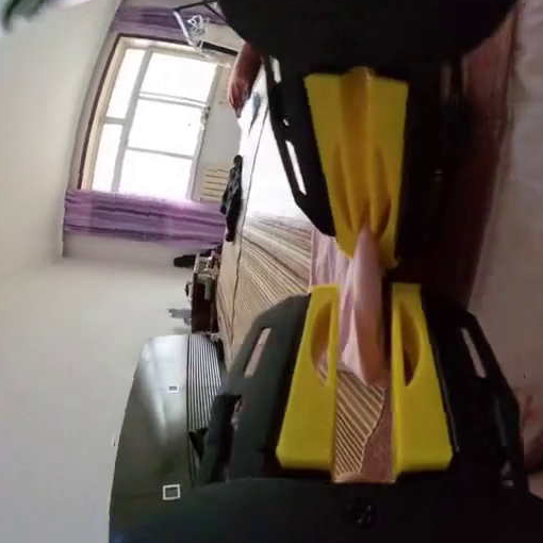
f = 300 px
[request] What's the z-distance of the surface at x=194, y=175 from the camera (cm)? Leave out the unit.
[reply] 520.1
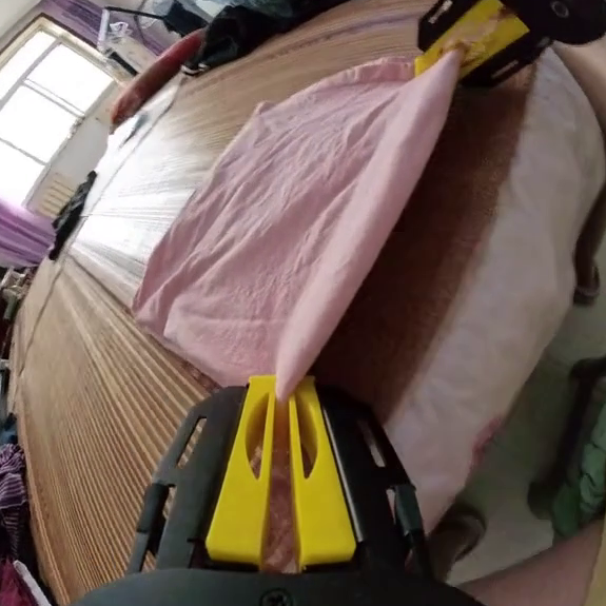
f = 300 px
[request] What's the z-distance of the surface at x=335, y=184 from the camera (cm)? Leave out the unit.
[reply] 34.6
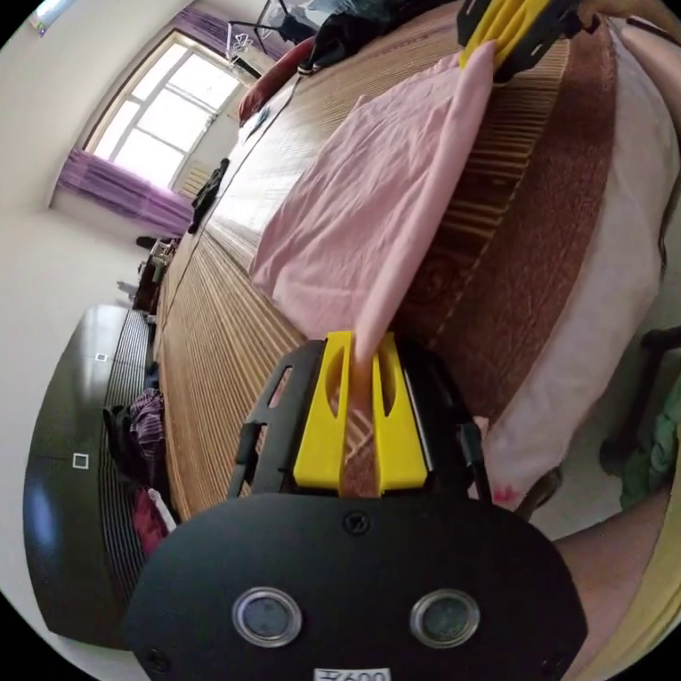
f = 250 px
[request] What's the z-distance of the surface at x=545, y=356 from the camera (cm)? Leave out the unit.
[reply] 15.3
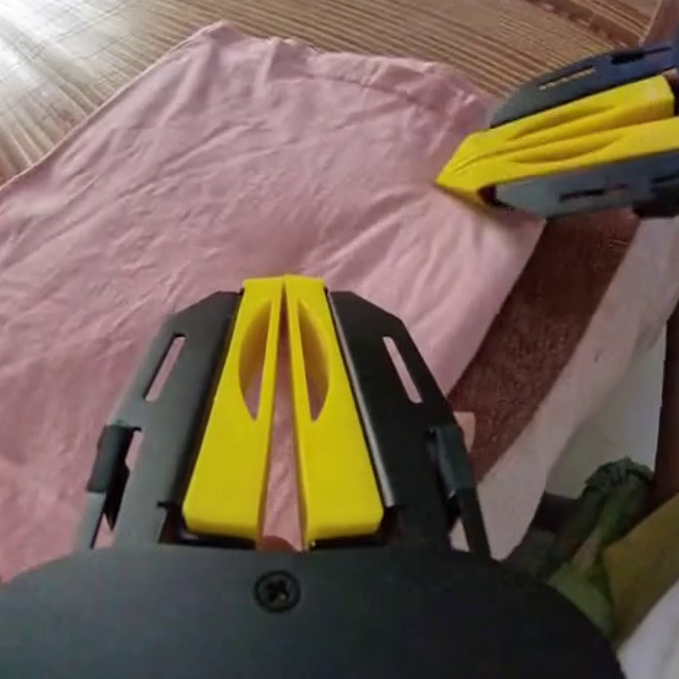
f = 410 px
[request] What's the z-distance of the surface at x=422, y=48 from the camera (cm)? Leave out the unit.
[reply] 38.2
